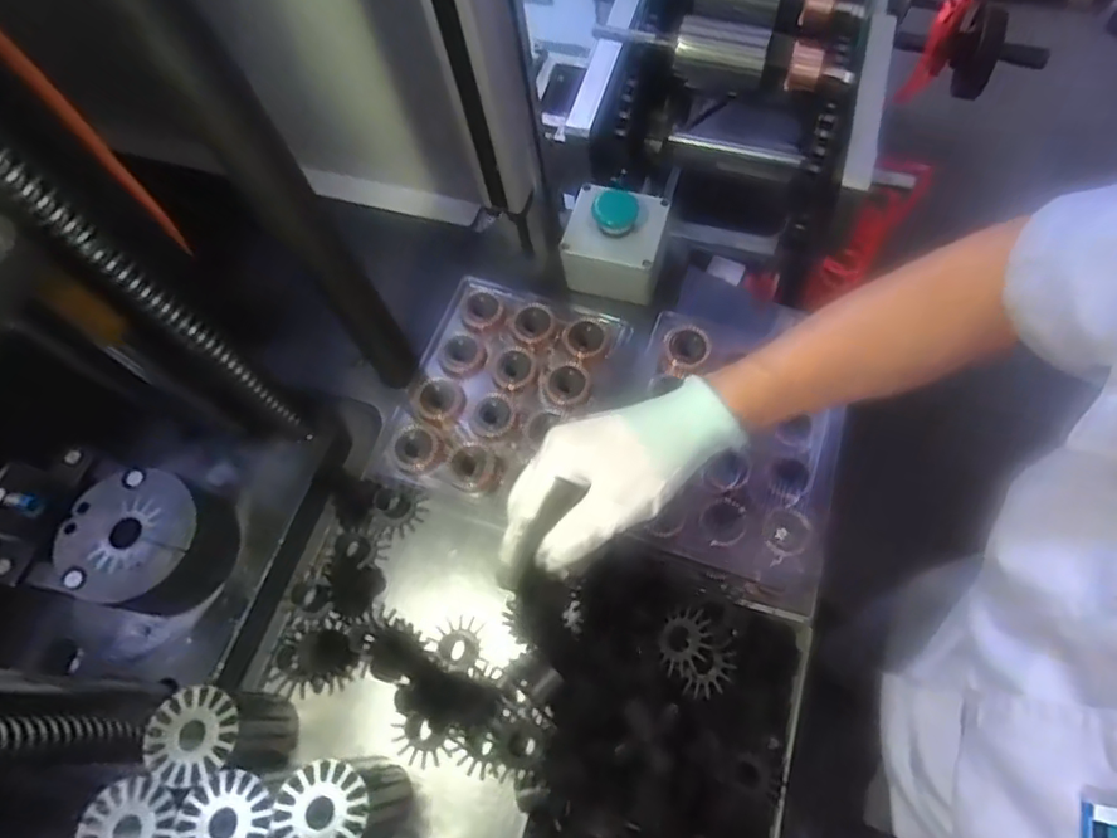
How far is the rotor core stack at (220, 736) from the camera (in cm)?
44.7
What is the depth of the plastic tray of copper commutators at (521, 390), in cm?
57.9
